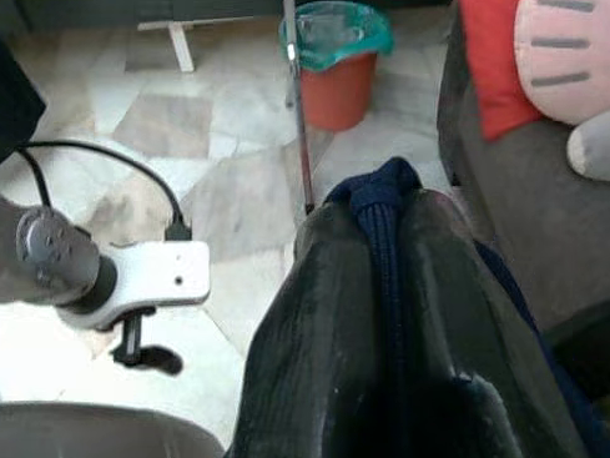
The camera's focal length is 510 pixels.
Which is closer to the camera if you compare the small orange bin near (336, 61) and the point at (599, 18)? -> Going with the point at (599, 18).
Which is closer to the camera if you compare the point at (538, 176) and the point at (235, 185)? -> Going with the point at (538, 176).
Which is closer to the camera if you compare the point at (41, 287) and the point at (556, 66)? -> Going with the point at (41, 287).
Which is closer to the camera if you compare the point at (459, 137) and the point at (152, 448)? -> Going with the point at (152, 448).
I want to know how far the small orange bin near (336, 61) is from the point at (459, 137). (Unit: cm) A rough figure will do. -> Best guess: 37 cm.
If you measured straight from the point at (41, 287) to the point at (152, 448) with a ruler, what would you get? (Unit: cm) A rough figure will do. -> About 13 cm.
